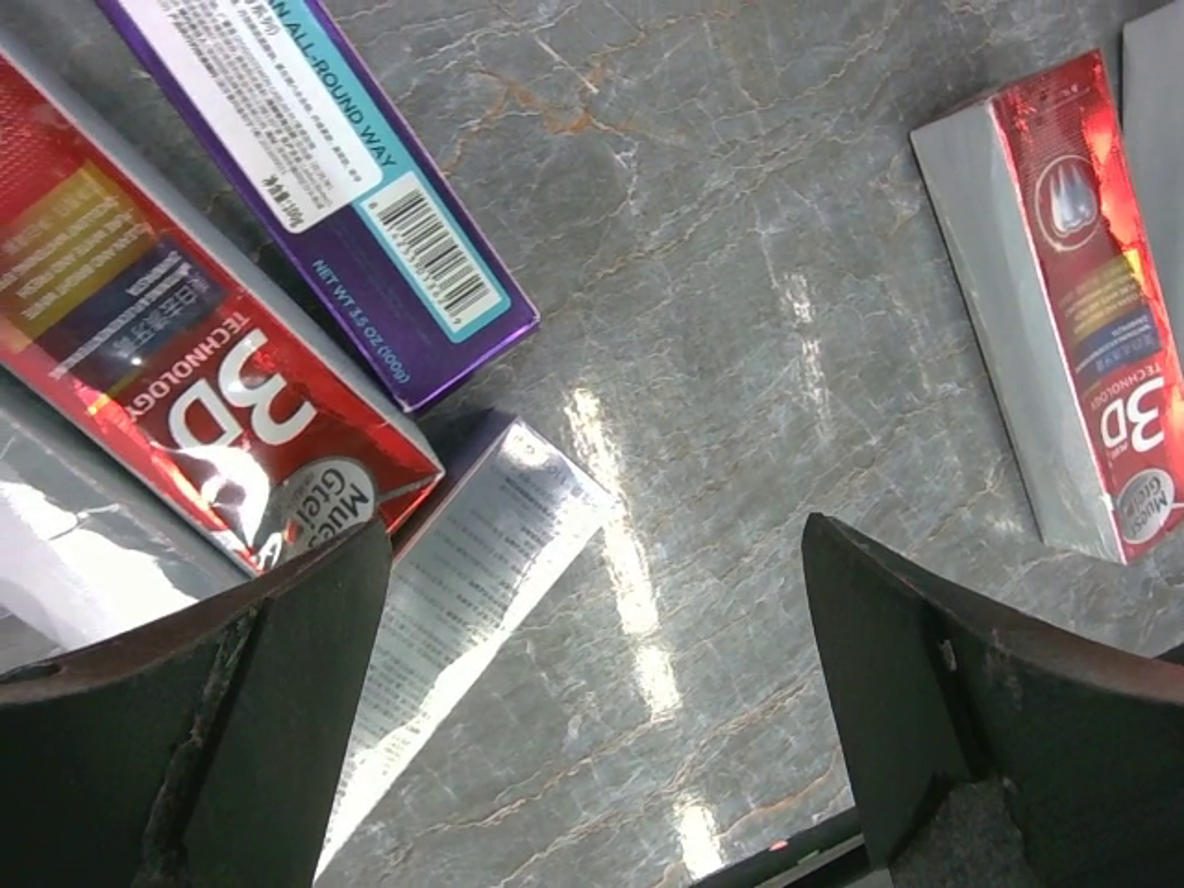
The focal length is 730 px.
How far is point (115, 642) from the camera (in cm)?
8.6
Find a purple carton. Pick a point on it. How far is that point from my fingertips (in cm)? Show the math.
Where the fingertips would meet: at (594, 537), depth: about 14.9 cm
Purple carton: at (265, 78), depth: about 18.6 cm
Forward = object depth - fingertip depth = 18.6 - 14.9 = 3.7 cm
Right of the fingertips: about -8.6 cm
Down from the fingertips: about -11.4 cm
Straight-line distance = sqrt(forward^2 + right^2 + down^2) = sqrt(3.7^2 + (-8.6)^2 + (-11.4)^2) = 14.8 cm
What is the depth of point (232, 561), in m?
0.197
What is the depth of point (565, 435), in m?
0.260
